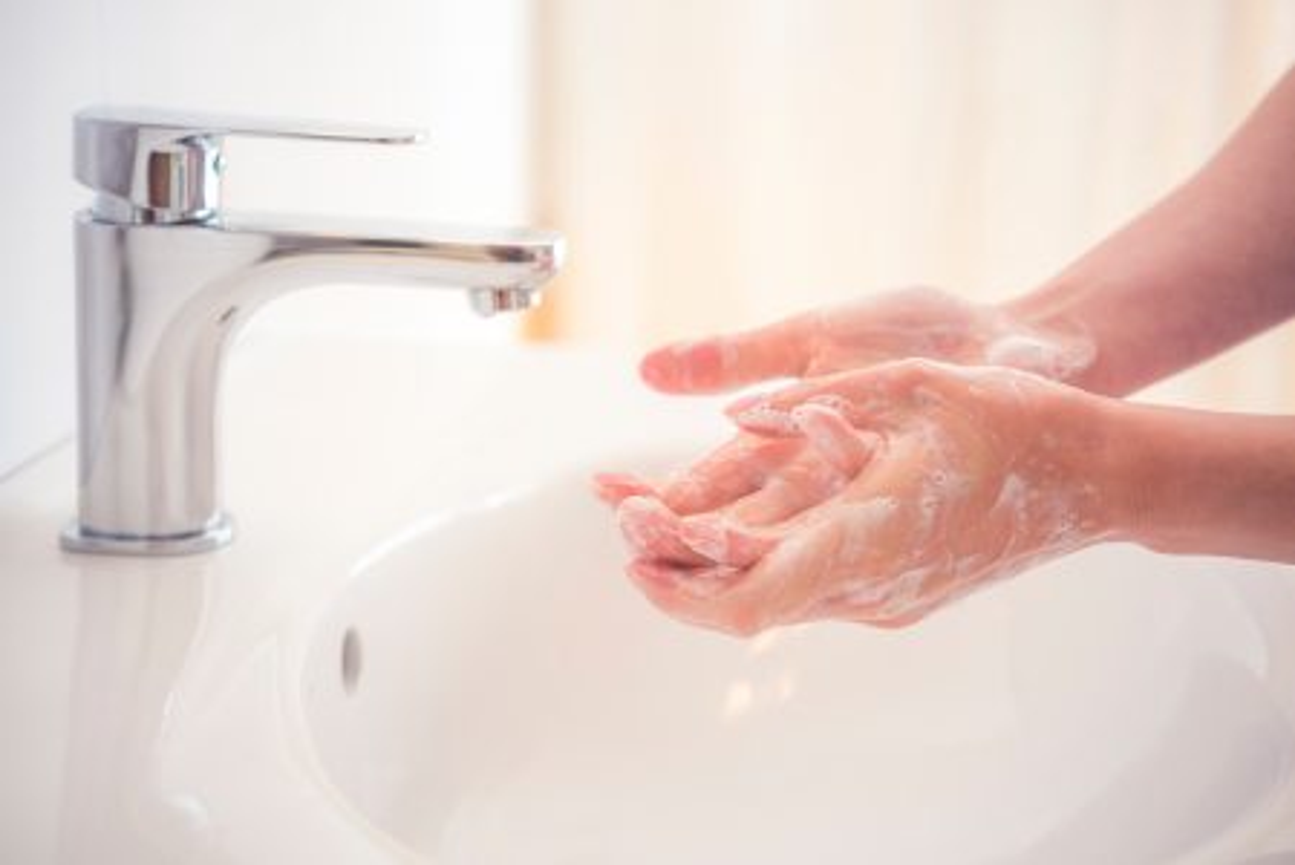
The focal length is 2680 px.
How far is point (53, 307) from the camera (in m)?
0.908
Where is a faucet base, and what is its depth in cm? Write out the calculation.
Location: (148, 543)
Edge pixels: (59, 543), (232, 537)
Apparent size = √((232 - 59)² + (543 - 537)²) = 173 px
True size ≈ 5.5 cm
Distance = focal length × true size / apparent size = 2680 × 5.5 / 173 = 85.2 cm
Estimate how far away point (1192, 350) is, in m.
0.977
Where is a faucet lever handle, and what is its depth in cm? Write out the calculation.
Location: (183, 157)
Edge pixels: (76, 171), (419, 131)
Apparent size = √((419 - 76)² + (171 - 131)²) = 345 px
True size ≈ 10.4 cm
Distance = focal length × true size / apparent size = 2680 × 10.4 / 345 = 80.8 cm
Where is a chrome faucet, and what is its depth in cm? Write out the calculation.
Location: (209, 295)
Edge pixels: (64, 531), (416, 134)
Apparent size = √((416 - 64)² + (531 - 134)²) = 531 px
True size ≈ 16.4 cm
Distance = focal length × true size / apparent size = 2680 × 16.4 / 531 = 82.8 cm
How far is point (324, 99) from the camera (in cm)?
122.2
